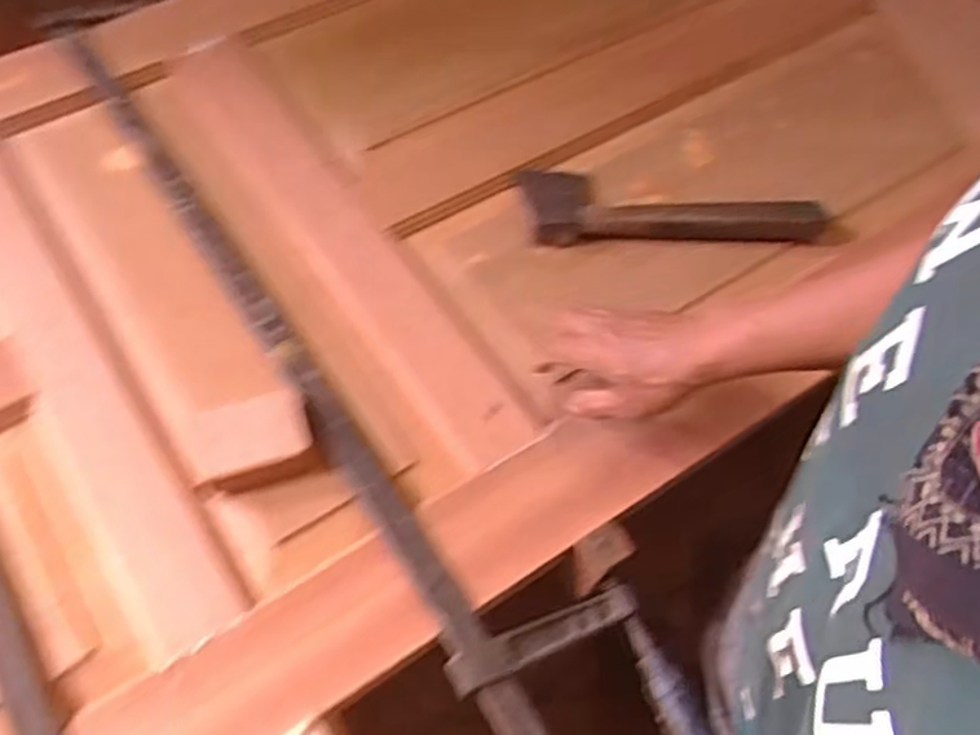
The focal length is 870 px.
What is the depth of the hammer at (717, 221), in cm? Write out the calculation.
Edge pixels: (528, 207), (824, 207)
True span across the line of sight: about 31.2 cm
Span in the image = 824 - 528 = 296 px
Depth = focal length * true span / span in the image = 870 * 31.2 / 296 = 91.7 cm
